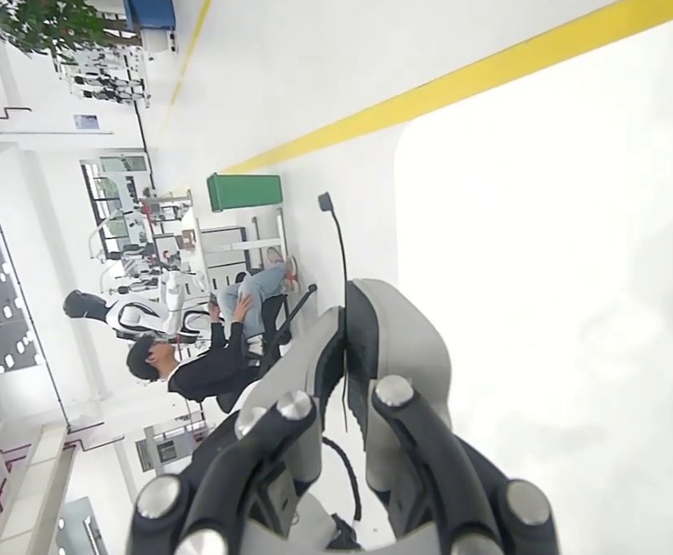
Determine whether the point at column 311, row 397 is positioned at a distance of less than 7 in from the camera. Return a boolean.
true

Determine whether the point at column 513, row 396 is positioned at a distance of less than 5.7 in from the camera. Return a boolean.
false

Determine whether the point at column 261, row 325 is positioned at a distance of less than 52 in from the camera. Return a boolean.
false

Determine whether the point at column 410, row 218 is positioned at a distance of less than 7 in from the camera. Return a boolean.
false

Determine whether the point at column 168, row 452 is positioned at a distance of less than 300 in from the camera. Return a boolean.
true

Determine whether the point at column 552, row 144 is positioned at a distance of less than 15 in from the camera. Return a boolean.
true

